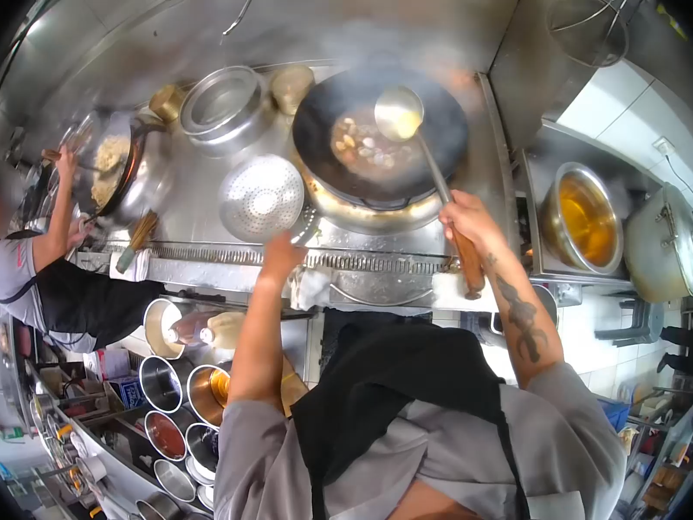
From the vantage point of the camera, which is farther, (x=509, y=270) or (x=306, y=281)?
(x=306, y=281)

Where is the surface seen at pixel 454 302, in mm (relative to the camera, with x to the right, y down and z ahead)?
(287, 112, 657)

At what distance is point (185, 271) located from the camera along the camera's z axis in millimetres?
725

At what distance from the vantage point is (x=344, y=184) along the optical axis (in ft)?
2.159

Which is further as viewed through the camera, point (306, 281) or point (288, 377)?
point (288, 377)

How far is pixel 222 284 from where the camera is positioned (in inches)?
28.08

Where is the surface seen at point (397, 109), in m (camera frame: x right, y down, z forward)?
(0.137, -0.401, 0.619)

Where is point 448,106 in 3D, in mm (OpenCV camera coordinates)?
(287, -433, 617)

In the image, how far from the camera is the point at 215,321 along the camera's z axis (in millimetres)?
545

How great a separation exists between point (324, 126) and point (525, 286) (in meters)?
0.625

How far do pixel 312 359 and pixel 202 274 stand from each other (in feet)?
2.774

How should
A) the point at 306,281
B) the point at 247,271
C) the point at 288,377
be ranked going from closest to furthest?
the point at 306,281, the point at 247,271, the point at 288,377

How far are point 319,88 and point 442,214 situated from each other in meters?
0.519

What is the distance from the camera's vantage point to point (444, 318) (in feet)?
4.556

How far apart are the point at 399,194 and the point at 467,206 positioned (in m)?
0.287

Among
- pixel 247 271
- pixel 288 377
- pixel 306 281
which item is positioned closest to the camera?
pixel 306 281

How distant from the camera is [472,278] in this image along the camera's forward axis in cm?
34.1

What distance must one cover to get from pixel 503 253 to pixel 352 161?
461mm

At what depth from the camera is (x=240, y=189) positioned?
29.22 inches

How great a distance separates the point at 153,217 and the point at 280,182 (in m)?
0.552

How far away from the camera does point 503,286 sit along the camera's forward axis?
34.8 centimetres

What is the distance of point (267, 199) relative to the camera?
75.6cm
